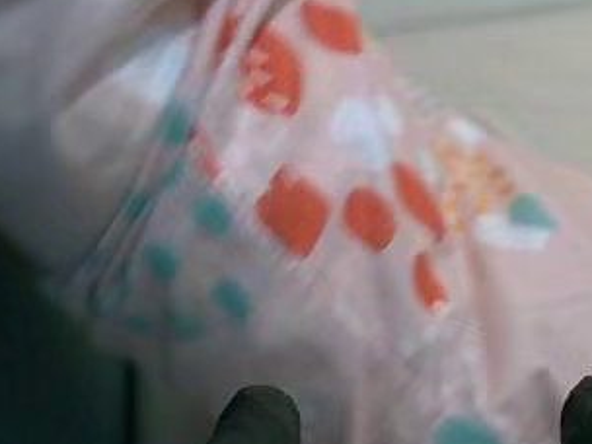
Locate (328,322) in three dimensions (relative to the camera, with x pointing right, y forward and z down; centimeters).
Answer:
(1.1, 27.8, 3.5)

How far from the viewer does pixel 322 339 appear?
27.9cm

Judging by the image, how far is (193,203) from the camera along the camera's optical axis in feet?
0.862

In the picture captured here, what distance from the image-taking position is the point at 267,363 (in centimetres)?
28.2

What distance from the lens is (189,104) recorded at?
25.6 centimetres

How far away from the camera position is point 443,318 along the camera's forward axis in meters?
0.303

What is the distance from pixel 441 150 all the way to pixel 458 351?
4.32 inches

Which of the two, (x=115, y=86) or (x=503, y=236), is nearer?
(x=115, y=86)

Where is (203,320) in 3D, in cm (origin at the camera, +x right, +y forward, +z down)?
(-3.2, 27.7, 3.4)

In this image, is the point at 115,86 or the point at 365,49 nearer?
the point at 115,86

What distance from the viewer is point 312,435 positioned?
0.299 m

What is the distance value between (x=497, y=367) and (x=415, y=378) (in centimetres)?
4.1

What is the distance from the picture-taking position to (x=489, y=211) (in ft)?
1.201

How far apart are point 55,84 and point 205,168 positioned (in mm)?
50

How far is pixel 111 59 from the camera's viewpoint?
240 millimetres

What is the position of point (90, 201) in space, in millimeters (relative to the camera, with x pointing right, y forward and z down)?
(-66, 265, -6)

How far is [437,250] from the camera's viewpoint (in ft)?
1.031

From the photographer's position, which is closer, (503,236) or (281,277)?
(281,277)

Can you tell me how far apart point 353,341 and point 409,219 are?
0.179 ft

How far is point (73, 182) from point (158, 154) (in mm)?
28

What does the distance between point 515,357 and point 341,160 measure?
111mm
